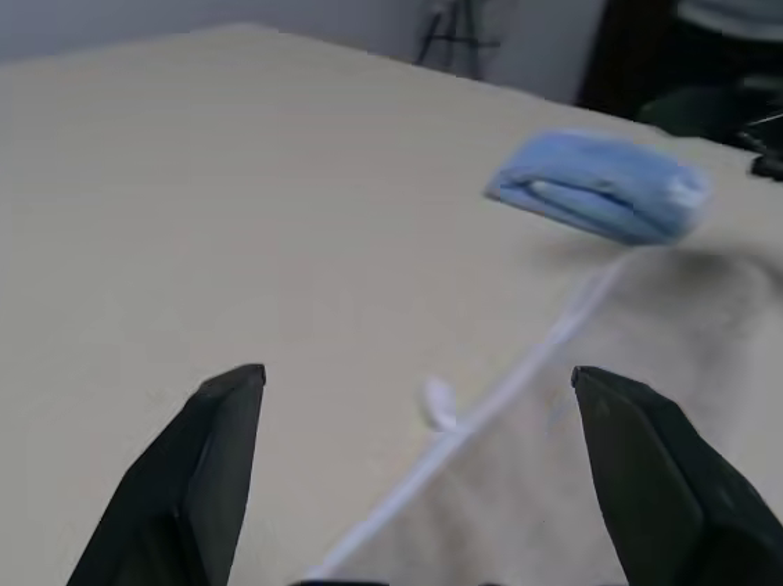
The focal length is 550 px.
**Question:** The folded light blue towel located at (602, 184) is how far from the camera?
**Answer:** 0.501 m

